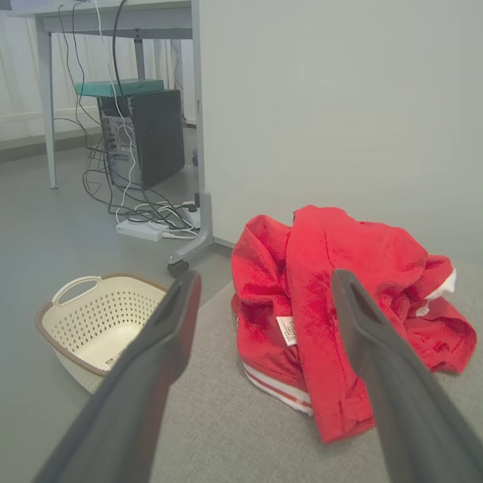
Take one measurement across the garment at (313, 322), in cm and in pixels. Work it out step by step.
Real span ≈ 21.8 cm
Endpoints: (238, 347), (455, 276)
Span in pixels = √((455 − 238)² + (347 − 276)²) = 228 px
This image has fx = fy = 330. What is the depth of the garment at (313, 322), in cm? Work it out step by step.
Depth = focal length × real span ÷ span in pixels = 330 × 21.8 ÷ 228 = 31.6 cm
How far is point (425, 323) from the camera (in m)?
0.34
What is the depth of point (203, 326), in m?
0.33
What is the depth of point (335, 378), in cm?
23.4
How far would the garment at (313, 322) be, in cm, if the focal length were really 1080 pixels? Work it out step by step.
Depth = focal length × real span ÷ span in pixels = 1080 × 21.8 ÷ 228 = 103.3 cm
